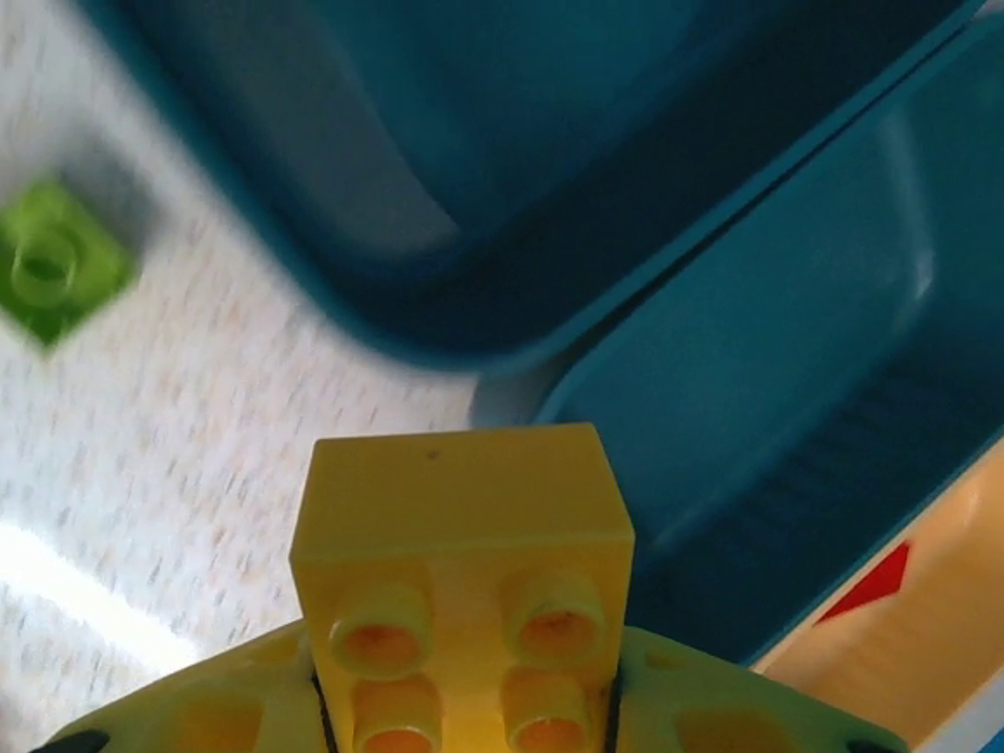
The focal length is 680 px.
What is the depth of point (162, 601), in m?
0.231
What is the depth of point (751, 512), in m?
0.304
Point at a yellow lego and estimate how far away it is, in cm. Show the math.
Pixel: (462, 559)
Opposite edges: (309, 628), (619, 628)
Size in the image = 619 - 309 = 310 px
True size ≈ 3.2 cm
Distance from the camera = focal length · true size / size in the image = 680 · 3.2 / 310 = 7.0 cm
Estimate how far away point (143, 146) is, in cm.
18.1
